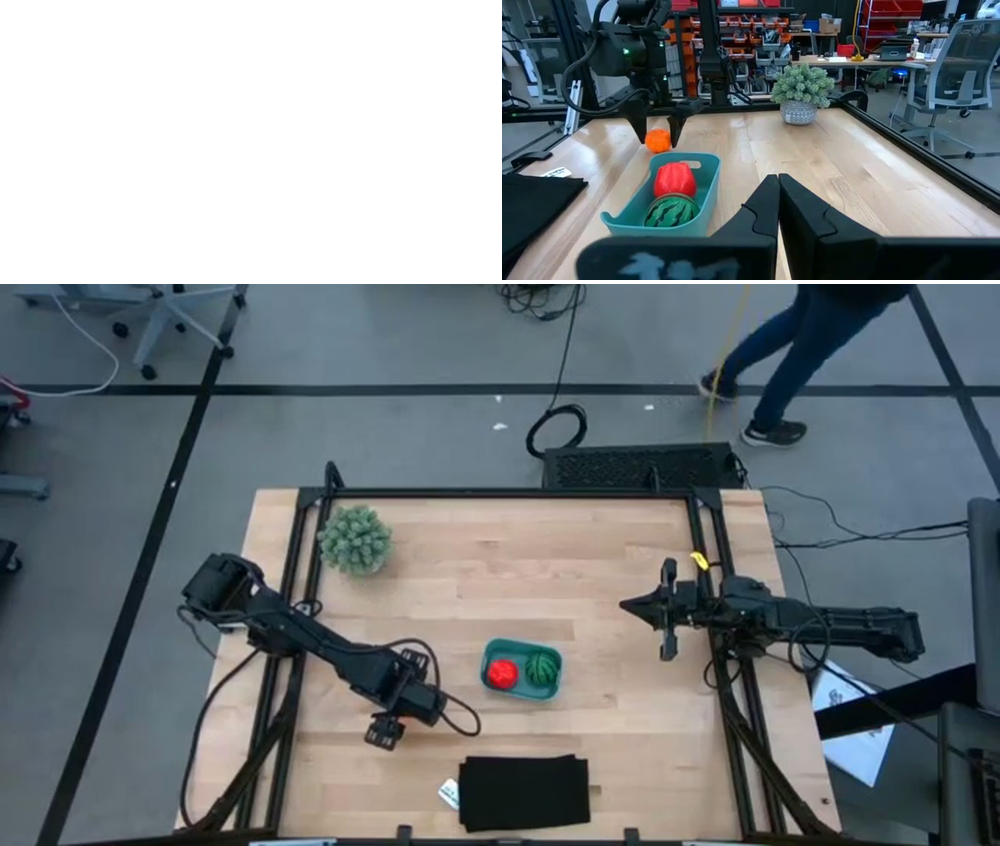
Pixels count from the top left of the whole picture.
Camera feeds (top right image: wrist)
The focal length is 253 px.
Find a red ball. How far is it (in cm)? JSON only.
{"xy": [674, 179], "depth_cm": 32.6}
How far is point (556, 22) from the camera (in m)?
0.59
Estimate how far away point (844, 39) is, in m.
3.63
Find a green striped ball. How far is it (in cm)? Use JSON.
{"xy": [672, 212], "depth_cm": 26.2}
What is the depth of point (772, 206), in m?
0.07
